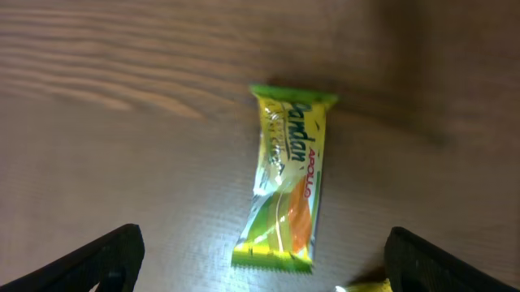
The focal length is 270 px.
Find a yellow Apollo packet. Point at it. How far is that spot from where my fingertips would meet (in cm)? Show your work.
Where the fingertips would meet: pixel (259, 239), depth ~ 9.5 cm
Yellow Apollo packet: pixel (275, 244), depth ~ 17.0 cm
Ahead = object depth - fingertip depth = 17.0 - 9.5 = 7.5 cm
Right of the fingertips ~ 0.9 cm
Down from the fingertips ~ 3.0 cm
Total distance = sqrt(ahead**2 + right**2 + down**2) = sqrt(7.5**2 + 0.9**2 + 3.0**2) = 8.1 cm
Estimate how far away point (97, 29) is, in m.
0.22
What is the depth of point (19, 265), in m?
0.23
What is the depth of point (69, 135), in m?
0.22
